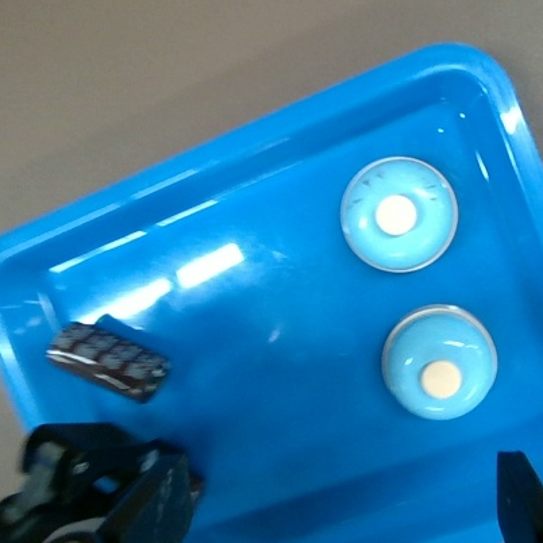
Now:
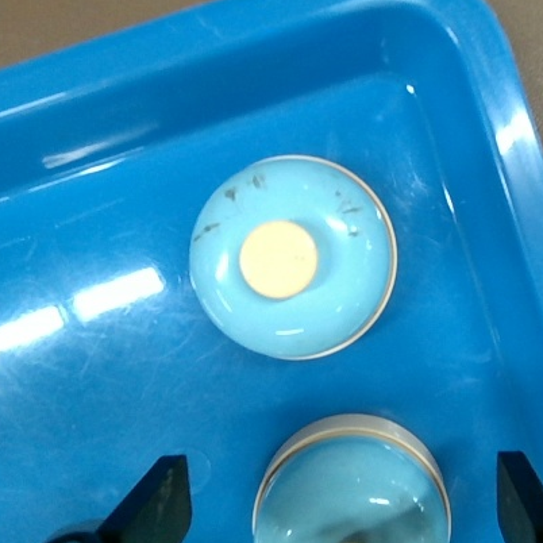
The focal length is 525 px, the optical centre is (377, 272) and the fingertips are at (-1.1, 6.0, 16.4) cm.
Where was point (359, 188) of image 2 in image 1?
[433, 173]
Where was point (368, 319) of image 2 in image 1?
[441, 247]
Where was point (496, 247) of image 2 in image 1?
[512, 200]
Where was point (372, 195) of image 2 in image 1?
[440, 176]
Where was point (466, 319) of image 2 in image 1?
[499, 246]
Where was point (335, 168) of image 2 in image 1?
[418, 162]
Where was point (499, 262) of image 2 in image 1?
[515, 209]
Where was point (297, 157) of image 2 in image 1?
[396, 158]
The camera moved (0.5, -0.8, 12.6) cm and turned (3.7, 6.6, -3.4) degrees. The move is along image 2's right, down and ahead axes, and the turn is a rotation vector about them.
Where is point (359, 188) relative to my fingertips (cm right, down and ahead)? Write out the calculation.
Same point in image 1: (433, 173)
Lens distortion: small, but the parallax is too slight for a reliable depth
Depth ≈ 15.0 cm
Right of the camera = (x - centre x) × depth / focal length = (359 - 377) × 15.0 / 525 = -0.5 cm
Down from the camera = (y - centre y) × depth / focal length = (188 - 272) × 15.0 / 525 = -2.4 cm
Offset = (right, down, depth) - fingertips = (-0.5, -2.4, 15.0) - (-1.1, 6.0, 16.4) = (0.6, -8.4, -1.4) cm
Would the fingertips close on that exact spot? no
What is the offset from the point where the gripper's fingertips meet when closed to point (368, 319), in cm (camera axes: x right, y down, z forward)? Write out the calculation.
Same point in image 1: (441, 247)
Lens distortion: small
Without the rotation = (441, 247) rotated by (-3.7, -6.6, 3.4) degrees = (381, 283)
Parallax in y = 283 - 319 = -36 px
Pixels from centre = 283 - 272 = 11 px
Depth = (focal length × move down - pixels from centre × move ahead) / parallax = (525 × (-0.8) - 11 × 12.6) / (-36) = (-420 - 138.6) / (-36) = -558.6 / (-36) = 15.5 cm
Right of the camera = (x - centre x) × depth / focal length = (368 - 377) × 15.5 / 525 = -0.3 cm
Down from the camera = (y - centre y) × depth / focal length = (319 - 272) × 15.5 / 525 = 1.4 cm
Offset = (right, down, depth) - fingertips = (-0.3, 1.4, 15.5) - (-1.1, 6.0, 16.4) = (0.8, -4.6, -0.9) cm
Would the fingertips close on that exact spot? no
